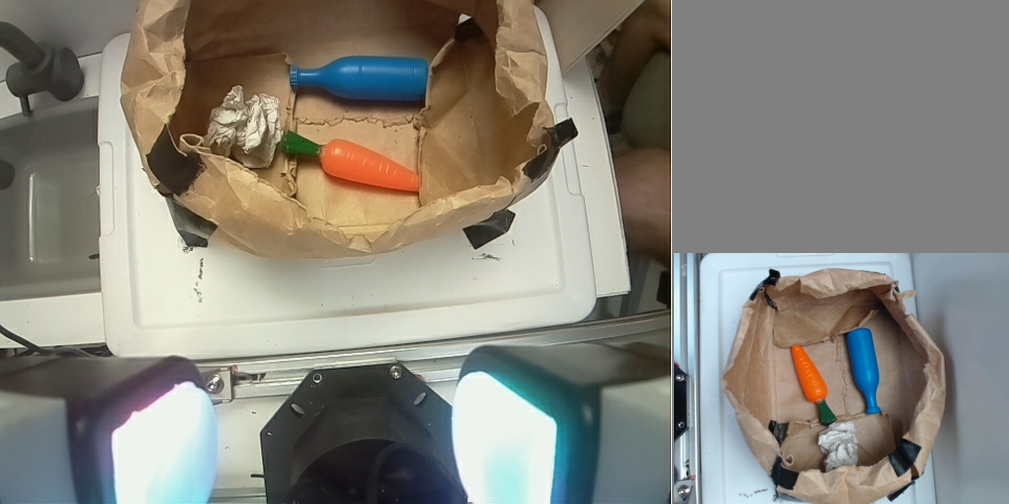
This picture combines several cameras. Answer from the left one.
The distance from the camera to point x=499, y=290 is 10.9 inches.
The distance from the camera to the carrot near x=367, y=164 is 10.4 inches.
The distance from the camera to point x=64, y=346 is 11.5 inches.
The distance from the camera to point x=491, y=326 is 10.8 inches.
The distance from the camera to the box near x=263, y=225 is 6.5 inches.
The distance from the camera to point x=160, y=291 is 11.2 inches.
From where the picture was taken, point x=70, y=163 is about 12.8 inches away.
